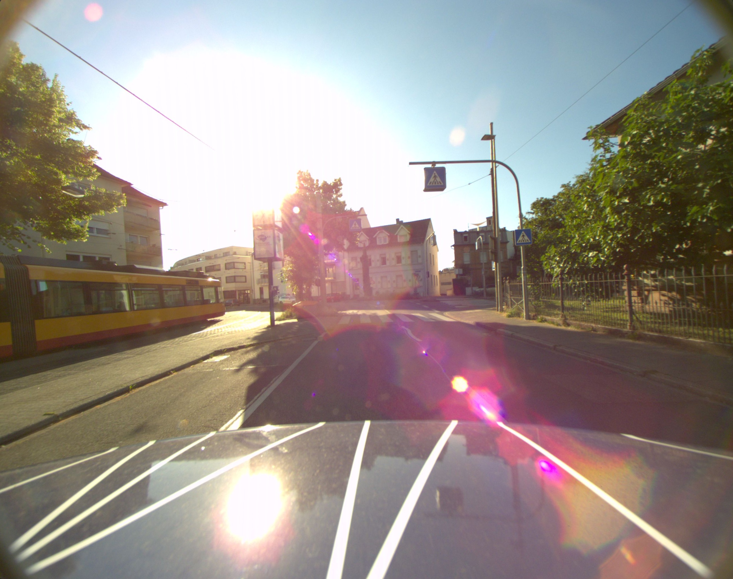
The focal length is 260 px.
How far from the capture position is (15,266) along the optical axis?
7.85 meters

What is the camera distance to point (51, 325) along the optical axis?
8.42 meters

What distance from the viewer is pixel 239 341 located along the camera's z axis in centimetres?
896

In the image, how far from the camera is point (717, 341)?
5.11 meters

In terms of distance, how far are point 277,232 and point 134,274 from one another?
7.01m

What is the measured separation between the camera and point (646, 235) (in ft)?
17.4

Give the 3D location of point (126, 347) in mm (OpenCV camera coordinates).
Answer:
(-9339, 2129, 9973)

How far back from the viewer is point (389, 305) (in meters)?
22.8

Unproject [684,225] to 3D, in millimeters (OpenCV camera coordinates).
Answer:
(6030, -1281, 4909)

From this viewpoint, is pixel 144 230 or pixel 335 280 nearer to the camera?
pixel 144 230

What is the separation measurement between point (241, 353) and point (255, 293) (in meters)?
50.1

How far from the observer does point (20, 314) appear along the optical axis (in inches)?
304

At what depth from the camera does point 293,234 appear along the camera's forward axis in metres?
19.1

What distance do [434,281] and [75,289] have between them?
4267 cm

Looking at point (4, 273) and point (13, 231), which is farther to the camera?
point (13, 231)

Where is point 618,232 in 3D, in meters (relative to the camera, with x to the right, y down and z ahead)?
(6.00, -1.42, 6.16)

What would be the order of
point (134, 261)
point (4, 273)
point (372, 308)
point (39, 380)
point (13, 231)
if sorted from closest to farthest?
point (39, 380) → point (4, 273) → point (13, 231) → point (372, 308) → point (134, 261)

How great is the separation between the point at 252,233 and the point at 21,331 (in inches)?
289

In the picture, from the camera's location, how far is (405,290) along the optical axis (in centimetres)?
4063

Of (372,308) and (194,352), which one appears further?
(372,308)

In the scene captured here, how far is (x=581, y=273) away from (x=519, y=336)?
8.81 ft

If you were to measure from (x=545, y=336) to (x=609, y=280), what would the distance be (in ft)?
7.90

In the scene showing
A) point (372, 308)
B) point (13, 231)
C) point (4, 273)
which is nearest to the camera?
point (4, 273)
